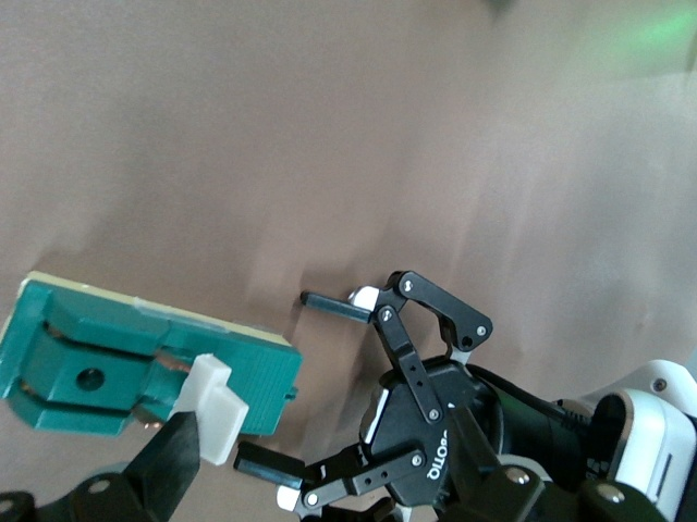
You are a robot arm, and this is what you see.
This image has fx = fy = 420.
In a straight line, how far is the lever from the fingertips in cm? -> The gap between the jaw tips and the lever is about 4.0 cm.
